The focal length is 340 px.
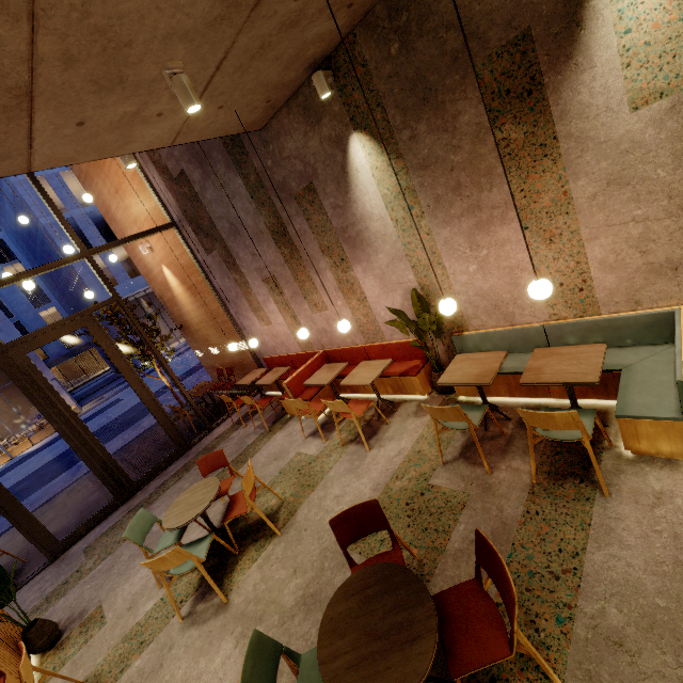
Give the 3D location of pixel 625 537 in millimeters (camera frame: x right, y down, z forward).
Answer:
(2092, 1440, 2512)

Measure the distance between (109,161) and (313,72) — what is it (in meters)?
6.98

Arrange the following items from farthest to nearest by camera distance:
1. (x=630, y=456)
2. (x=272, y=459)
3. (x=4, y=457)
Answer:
(x=4, y=457) → (x=272, y=459) → (x=630, y=456)

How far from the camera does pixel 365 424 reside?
214 inches

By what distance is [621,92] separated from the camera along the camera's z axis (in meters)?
2.77

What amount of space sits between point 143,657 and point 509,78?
6.68 m

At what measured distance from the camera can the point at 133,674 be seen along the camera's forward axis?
11.0 ft

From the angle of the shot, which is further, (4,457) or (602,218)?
(4,457)

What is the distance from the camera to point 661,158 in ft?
9.29

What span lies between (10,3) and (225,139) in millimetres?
4232

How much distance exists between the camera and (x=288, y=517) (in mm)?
4340

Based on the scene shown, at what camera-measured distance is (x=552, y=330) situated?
13.2ft

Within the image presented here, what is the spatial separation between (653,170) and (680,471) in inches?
98.3

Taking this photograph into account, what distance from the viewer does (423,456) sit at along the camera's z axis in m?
4.21

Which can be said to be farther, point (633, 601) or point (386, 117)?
point (386, 117)

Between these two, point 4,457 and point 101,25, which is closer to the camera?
point 101,25

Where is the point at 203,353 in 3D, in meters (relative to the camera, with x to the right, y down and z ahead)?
(-4.65, 0.41, 11.48)

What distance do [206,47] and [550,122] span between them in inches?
121

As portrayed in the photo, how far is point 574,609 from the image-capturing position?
2283 millimetres

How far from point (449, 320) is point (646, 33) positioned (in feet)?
10.4

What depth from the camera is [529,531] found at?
285 centimetres

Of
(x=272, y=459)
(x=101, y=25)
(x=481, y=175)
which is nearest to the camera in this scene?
(x=101, y=25)

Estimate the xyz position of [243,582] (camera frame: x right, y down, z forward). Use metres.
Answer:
(-1.07, 2.64, 3.75)
